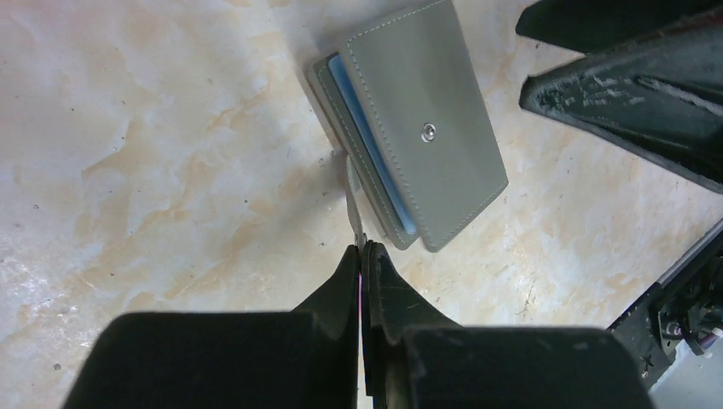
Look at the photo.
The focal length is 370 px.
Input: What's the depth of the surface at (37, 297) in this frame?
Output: 0.138 m
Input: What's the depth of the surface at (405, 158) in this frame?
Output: 0.163 m
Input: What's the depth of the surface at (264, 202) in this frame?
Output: 0.168 m
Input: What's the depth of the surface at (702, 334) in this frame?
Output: 0.380 m
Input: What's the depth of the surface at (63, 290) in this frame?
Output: 0.141 m
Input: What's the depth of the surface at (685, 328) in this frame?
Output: 0.361 m
